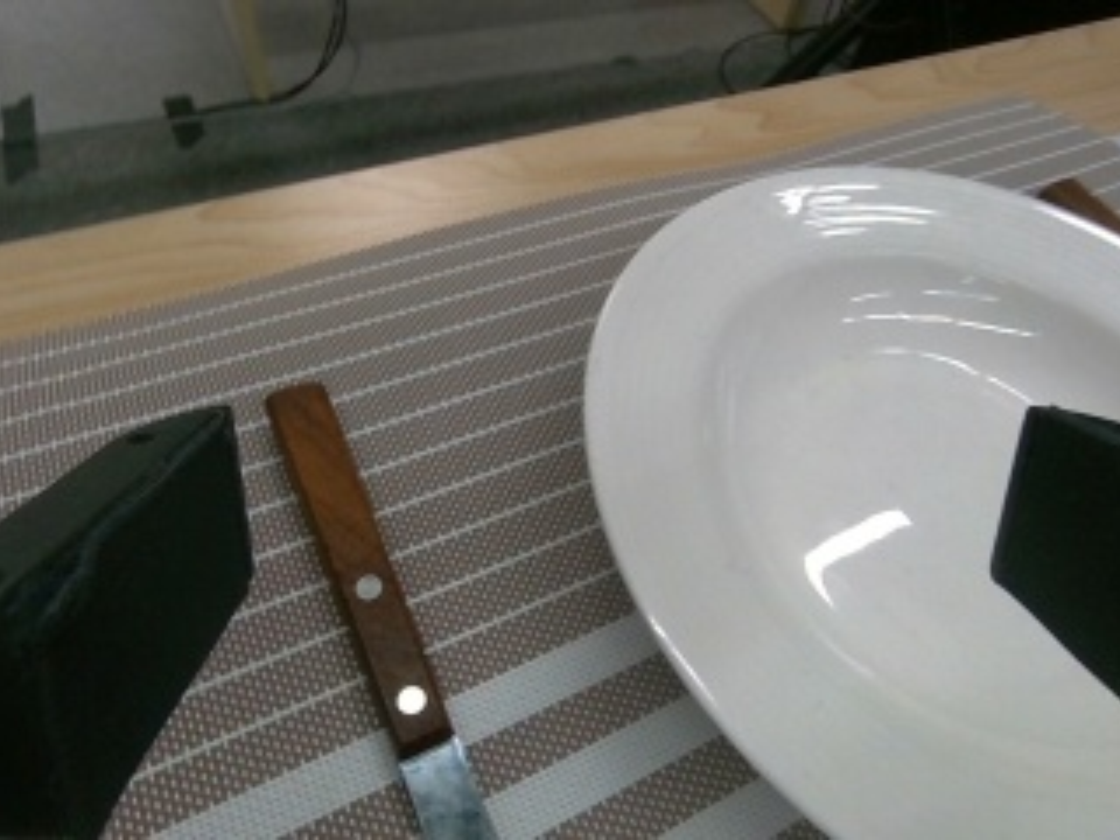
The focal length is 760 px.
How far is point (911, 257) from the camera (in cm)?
23.6
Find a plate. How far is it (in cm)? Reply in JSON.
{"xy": [918, 488], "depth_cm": 21.3}
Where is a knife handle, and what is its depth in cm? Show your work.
Position in the image: (358, 561)
Edges: (331, 579), (387, 557)
Apparent span = sqrt((387 - 331)^2 + (579 - 557)^2) = 60 px
Actual span ≈ 1.3 cm
Distance from the camera = focal length * actual span / apparent span = 760 * 1.3 / 60 = 16.5 cm
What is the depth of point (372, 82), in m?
1.490
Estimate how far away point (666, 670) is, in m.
0.182
